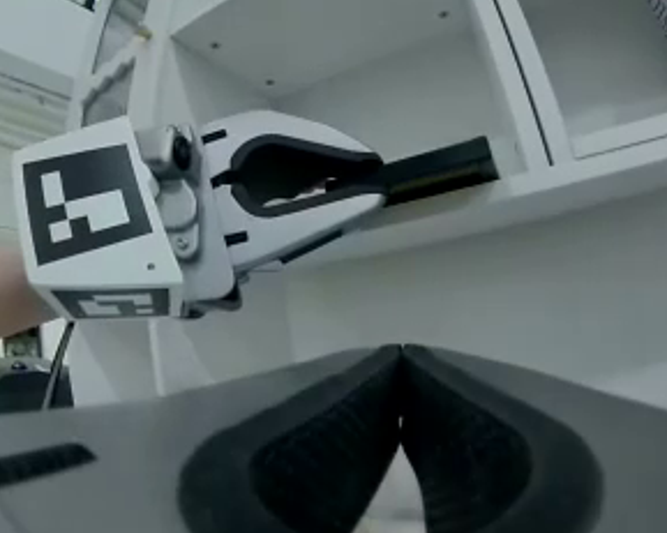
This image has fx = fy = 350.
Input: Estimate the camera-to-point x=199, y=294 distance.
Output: 18.4 centimeters
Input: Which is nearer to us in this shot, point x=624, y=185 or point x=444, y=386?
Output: point x=444, y=386
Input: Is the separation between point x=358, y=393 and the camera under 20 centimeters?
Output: yes
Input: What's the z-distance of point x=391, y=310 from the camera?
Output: 54.1 centimeters
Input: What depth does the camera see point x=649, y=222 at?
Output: 35.1 centimeters
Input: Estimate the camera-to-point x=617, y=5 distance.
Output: 31.0 centimeters
